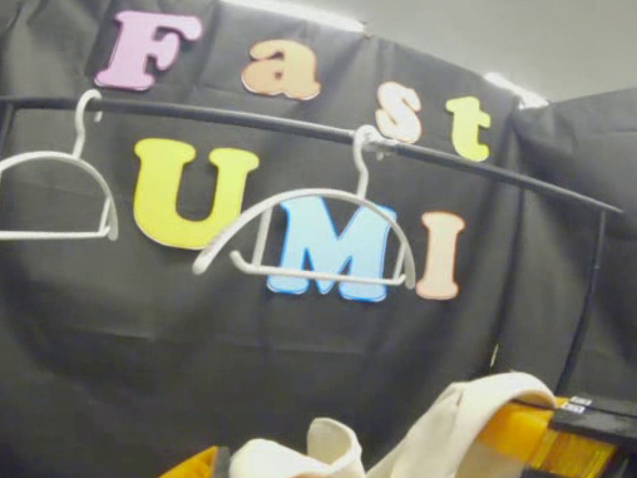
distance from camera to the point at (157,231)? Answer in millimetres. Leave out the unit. 991
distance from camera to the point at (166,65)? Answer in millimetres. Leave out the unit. 1058
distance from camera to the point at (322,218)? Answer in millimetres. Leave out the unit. 1117
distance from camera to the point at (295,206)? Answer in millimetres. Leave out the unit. 1096
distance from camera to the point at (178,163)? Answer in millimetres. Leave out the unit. 1020
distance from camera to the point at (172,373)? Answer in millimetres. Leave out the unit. 991
